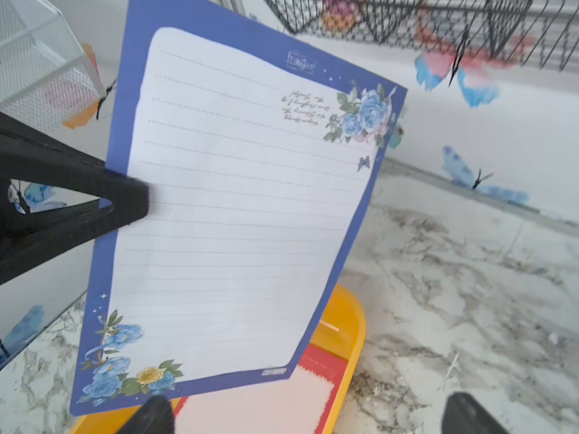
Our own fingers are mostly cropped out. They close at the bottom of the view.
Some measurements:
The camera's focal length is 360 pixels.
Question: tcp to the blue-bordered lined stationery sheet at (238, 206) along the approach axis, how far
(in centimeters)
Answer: 9.5 cm.

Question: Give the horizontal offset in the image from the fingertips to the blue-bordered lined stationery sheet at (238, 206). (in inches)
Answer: Left 1.2 in.

